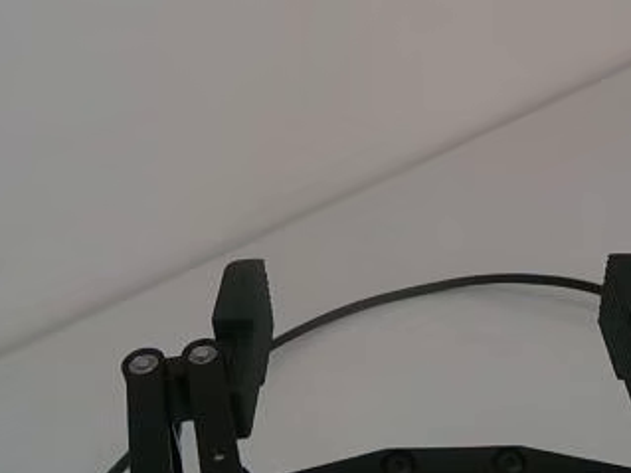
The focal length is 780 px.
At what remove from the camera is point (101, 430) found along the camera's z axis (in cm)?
38.1

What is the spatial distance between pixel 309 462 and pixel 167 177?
0.666 ft

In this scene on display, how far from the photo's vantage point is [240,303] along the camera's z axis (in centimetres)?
16.2

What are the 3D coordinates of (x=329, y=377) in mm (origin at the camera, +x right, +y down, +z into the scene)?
(7, 64, 360)

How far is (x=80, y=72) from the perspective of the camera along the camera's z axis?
1.361ft

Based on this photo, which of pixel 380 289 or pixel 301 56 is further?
pixel 301 56

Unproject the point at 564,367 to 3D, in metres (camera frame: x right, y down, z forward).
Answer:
(0.106, 0.056, 0.323)

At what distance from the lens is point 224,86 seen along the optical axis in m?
0.452

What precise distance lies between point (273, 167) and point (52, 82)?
0.136 m

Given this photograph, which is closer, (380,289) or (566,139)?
(380,289)

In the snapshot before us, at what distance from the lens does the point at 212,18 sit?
17.10 inches

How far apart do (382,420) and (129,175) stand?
0.209m

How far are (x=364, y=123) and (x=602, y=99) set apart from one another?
17.3cm

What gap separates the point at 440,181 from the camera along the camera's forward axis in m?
0.485

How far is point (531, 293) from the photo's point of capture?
0.370 meters

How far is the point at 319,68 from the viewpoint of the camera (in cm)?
47.5

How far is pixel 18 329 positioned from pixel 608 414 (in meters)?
0.319

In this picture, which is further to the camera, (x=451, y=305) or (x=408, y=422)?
(x=451, y=305)

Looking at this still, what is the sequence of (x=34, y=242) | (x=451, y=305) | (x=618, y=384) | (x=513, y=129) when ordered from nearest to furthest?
(x=618, y=384), (x=451, y=305), (x=34, y=242), (x=513, y=129)

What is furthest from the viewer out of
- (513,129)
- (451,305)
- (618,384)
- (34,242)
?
(513,129)

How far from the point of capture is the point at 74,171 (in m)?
0.432

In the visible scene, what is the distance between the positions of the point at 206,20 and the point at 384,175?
0.526ft

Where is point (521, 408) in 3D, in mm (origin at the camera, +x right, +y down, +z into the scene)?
(84, 70, 310)
